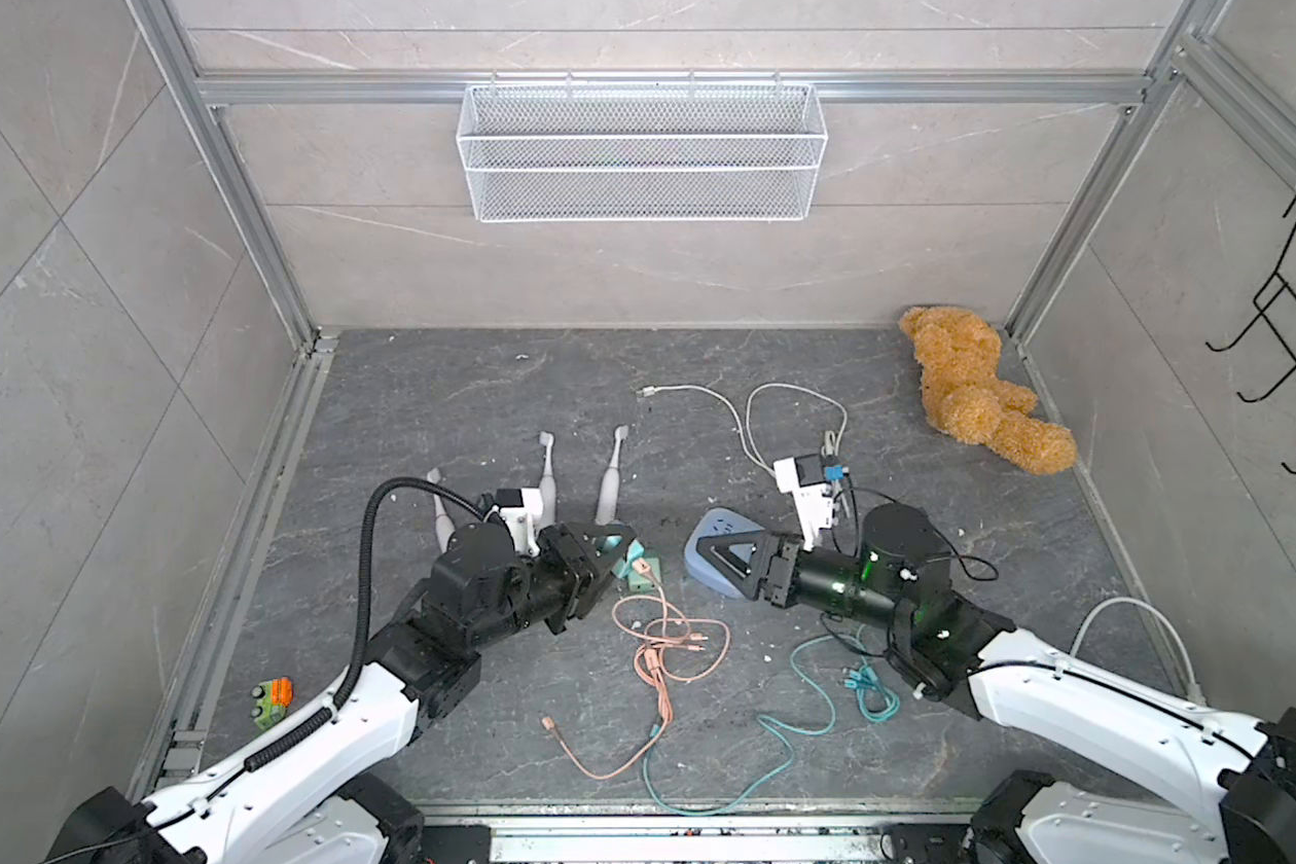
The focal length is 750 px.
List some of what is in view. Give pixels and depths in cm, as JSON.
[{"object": "brown teddy bear", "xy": [959, 354], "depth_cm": 108.5}, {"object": "white wire mesh basket", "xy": [519, 132], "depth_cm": 93.9}]
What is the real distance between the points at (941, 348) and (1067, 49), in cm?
39.4
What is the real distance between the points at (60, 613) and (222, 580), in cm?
26.3
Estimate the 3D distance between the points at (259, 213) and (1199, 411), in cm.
126.2
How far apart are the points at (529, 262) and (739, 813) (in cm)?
79.9
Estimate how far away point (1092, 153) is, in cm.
102.7
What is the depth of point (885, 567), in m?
0.623
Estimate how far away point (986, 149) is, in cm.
102.3
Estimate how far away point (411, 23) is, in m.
0.892
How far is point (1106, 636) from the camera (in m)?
0.907
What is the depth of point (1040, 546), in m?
0.991
